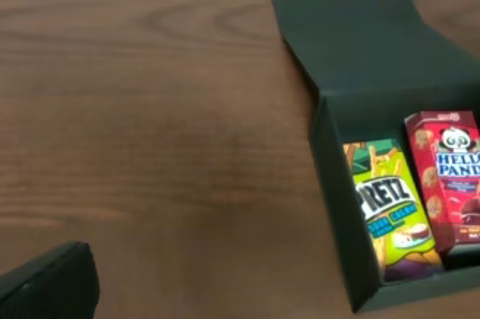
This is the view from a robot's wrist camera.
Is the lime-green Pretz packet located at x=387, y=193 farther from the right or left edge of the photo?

Left

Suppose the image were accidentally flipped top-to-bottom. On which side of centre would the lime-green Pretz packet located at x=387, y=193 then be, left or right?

Right

